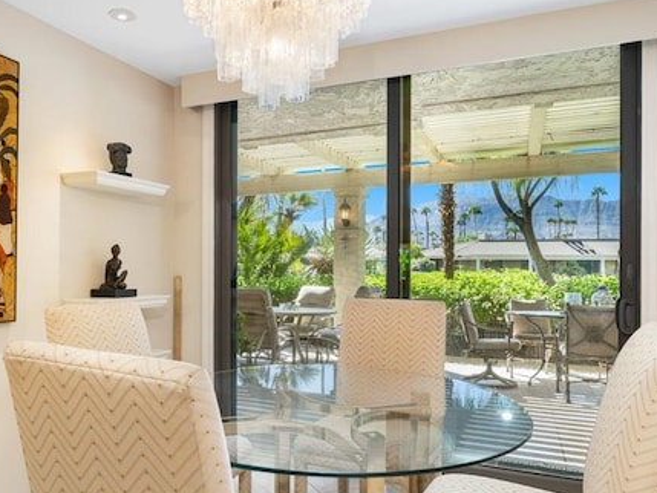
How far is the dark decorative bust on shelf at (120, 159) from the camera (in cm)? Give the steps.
Endpoints: (119, 141), (119, 175)
Actual size ≈ 19.1 cm
Size in the image = 175 - 141 = 34 px
Focal length ≈ 560 px
Distance from the camera = focal length × actual size / size in the image = 560 × 19.1 / 34 = 314.6 cm
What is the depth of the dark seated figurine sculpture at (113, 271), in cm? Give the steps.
Endpoints: (115, 243), (114, 298)
Actual size ≈ 31.4 cm
Size in the image = √((115 - 114)² + (298 - 243)²) = 55 px
Distance from the camera = focal length × actual size / size in the image = 560 × 31.4 / 55 = 319.7 cm
